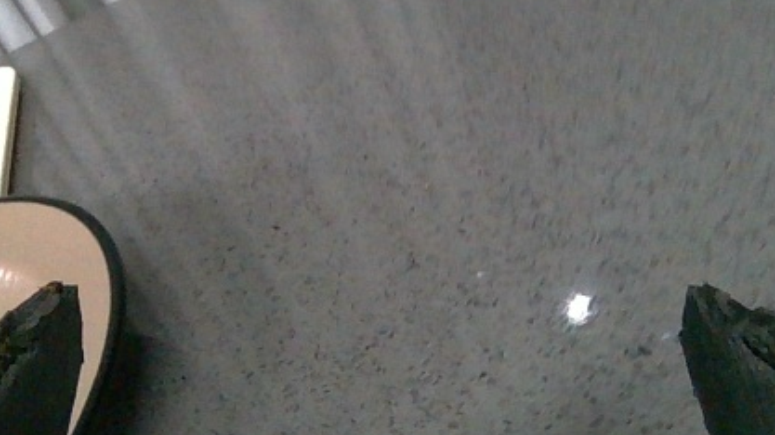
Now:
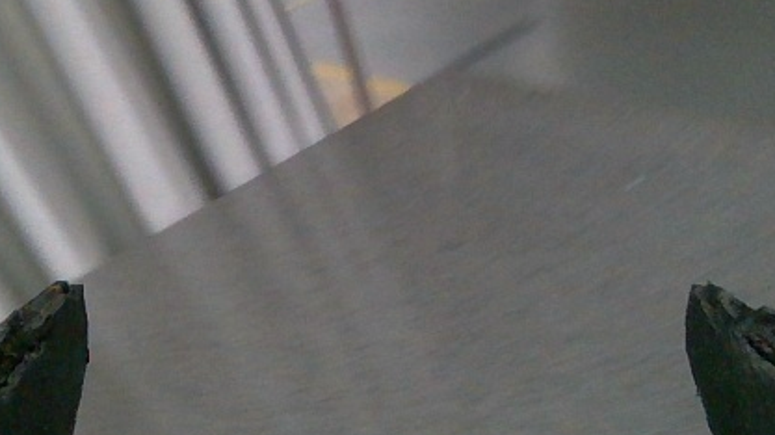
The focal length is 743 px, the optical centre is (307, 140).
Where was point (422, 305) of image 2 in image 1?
[439, 18]
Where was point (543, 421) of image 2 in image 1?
[524, 110]
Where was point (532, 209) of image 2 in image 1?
out of view
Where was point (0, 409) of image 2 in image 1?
on the gripper
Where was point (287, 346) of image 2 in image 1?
[302, 51]
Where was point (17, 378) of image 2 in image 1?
on the gripper
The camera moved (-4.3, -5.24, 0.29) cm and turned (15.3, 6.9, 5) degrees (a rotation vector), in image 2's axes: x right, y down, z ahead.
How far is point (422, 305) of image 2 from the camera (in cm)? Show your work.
Match in image 1: (439, 18)
Lens distortion: small
Corrected for the turn = (439, 18) rotated by (-15.3, -6.9, -5) degrees = (345, 211)
Shift in y = 211 − 305 = -94 px
Pixels from centre = 211 − 140 = 71 px
Depth = (focal length × move down − pixels from centre × move ahead) ÷ shift = (743 × (-5.24) − 71 × 0.29) ÷ (-94) = (-3893.32 − 20.59) ÷ (-94) = -3913.91 ÷ (-94) = 41.6 cm
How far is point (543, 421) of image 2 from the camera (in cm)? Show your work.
Match in image 1: (524, 110)
Lens distortion: small
Corrected for the turn = (524, 110) rotated by (-15.3, -6.9, -5) degrees = (438, 294)
Shift in y = 294 − 421 = -127 px
Pixels from centre = 294 − 140 = 154 px
Depth = (focal length × move down − pixels from centre × move ahead) ÷ shift = (743 × (-5.24) − 154 × 0.29) ÷ (-127) = (-3893.32 − 44.66) ÷ (-127) = -3937.98 ÷ (-127) = 31.0 cm
